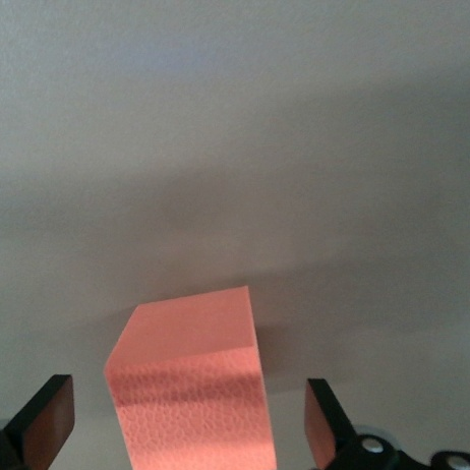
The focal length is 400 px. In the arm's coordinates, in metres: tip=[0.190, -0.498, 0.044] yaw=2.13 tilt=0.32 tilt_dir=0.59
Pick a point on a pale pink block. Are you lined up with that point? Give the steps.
Pale pink block: pixel (183, 368)
Spot straight below the gripper: (190, 397)
Error right in the image: about -0.001 m
Error up in the image: about 0.024 m
Image right, in the arm's axes = (cos(yaw), sin(yaw)) = (cos(2.13), sin(2.13)) = (-0.531, 0.848)
Image up, in the arm's axes = (-sin(yaw), cos(yaw)) = (-0.848, -0.531)
Move = error right * image right + error up * image up = -0.001 * (-0.531, 0.848) + 0.024 * (-0.848, -0.531) = (-0.020, -0.014) m
Goal = tip + move = (0.190, -0.498) + (-0.020, -0.014) = (0.170, -0.512) m
Distance to move = sqrt((-0.020)^2 + (-0.014)^2) = 0.024 m
Lined up (within 0.02 m)? 0.024 >= 0.02, so no
